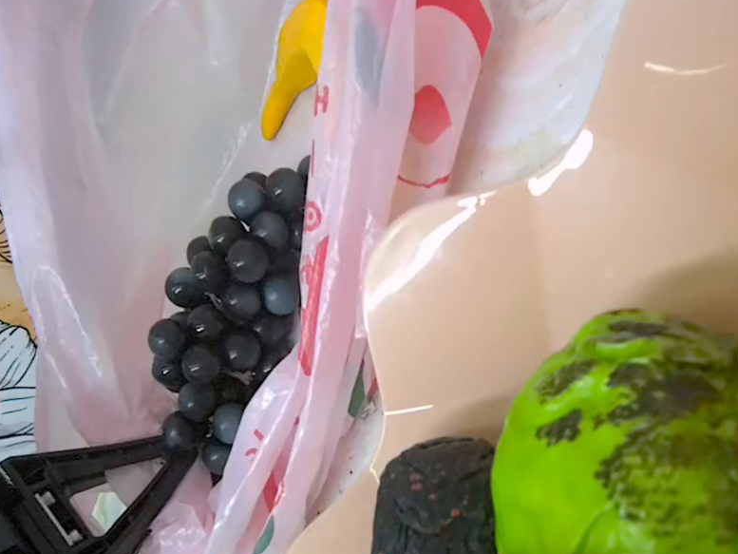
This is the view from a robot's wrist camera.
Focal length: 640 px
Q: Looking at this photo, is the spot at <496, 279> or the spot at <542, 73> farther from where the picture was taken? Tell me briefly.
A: The spot at <542, 73>, by depth.
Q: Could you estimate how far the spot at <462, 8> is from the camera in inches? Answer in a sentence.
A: I'd estimate 9.5 inches.
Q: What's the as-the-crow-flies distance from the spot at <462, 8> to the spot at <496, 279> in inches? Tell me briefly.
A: Straight line: 4.5 inches.
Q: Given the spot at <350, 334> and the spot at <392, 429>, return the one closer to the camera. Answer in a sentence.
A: That's the spot at <392, 429>.
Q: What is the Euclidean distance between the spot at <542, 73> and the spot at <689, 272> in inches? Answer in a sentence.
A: It comes to 4.7 inches.
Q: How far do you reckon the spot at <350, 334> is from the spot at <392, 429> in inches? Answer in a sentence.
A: I'd say 2.5 inches.
